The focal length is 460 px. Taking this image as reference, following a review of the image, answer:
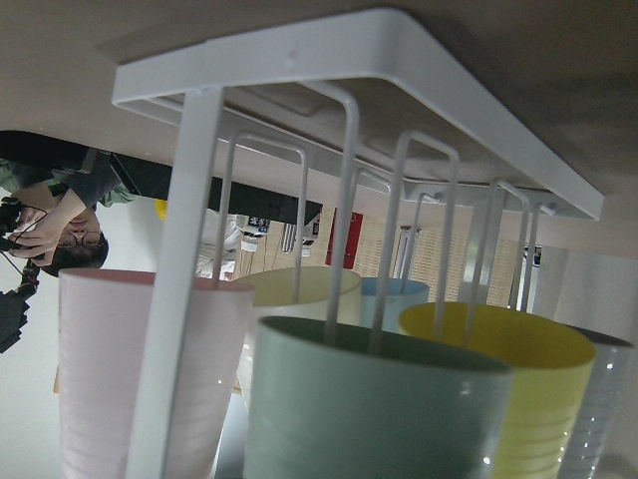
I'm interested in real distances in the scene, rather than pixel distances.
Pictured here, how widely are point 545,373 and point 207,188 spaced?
12.3 cm

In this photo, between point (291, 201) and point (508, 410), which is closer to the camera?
point (508, 410)

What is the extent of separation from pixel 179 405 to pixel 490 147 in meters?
0.130

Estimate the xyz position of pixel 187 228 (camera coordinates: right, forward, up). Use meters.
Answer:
(-0.038, 0.133, 0.004)

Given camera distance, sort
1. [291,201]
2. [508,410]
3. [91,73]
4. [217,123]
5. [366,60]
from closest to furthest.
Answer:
[366,60]
[217,123]
[508,410]
[91,73]
[291,201]

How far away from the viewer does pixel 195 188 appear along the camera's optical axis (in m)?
0.132

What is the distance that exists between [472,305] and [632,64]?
5.34 inches

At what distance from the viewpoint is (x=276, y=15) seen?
0.108m

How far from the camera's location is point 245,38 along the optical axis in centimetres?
12.1

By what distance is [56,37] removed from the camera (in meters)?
0.156

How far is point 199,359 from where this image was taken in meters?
0.161

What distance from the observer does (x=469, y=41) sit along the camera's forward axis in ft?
0.340

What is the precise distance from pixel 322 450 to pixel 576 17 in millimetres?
106

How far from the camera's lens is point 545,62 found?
0.107m

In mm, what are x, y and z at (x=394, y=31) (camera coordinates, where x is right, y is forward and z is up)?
(15, 94, 43)

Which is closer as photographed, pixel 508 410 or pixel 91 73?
pixel 508 410

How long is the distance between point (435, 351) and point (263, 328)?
2.58 inches

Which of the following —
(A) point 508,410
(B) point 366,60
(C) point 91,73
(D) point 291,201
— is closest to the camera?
(B) point 366,60

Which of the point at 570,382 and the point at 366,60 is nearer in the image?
the point at 366,60

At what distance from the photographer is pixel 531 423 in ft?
0.506

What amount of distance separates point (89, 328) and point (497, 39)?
148mm

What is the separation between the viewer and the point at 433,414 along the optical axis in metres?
0.108

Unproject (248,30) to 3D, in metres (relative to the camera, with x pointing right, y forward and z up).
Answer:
(-0.018, 0.120, 0.055)
